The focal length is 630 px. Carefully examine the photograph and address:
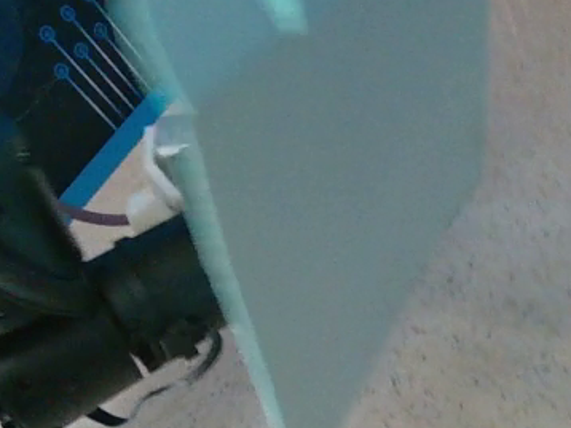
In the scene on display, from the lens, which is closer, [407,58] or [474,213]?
[407,58]

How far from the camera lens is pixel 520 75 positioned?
47.1cm

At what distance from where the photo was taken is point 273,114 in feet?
0.508

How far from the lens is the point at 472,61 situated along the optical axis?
0.855 feet

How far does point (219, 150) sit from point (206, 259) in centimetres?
12.4

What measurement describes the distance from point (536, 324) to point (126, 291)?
8.47 inches

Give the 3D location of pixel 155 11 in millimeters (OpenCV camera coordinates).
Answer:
(-26, -40, 129)

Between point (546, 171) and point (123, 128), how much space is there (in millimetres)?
574

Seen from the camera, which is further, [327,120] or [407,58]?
[407,58]

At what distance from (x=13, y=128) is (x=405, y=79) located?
0.435ft

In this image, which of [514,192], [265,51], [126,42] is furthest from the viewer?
[126,42]

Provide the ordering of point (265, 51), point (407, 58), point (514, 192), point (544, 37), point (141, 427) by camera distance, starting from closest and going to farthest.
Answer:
point (265, 51)
point (407, 58)
point (514, 192)
point (141, 427)
point (544, 37)

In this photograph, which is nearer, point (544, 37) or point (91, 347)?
point (91, 347)

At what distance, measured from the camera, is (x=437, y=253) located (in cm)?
39.7

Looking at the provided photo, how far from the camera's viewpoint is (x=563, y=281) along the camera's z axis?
336mm

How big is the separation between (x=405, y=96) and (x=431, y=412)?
18.7cm

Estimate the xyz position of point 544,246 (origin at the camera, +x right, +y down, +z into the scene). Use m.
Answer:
(0.153, 0.019, 0.358)

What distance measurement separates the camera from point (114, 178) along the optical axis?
0.709m

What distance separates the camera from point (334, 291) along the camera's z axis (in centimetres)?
20.4

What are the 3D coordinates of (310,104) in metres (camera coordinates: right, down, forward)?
(0.007, -0.029, 0.167)

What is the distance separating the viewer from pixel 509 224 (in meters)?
0.382

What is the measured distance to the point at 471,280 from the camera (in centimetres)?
37.0
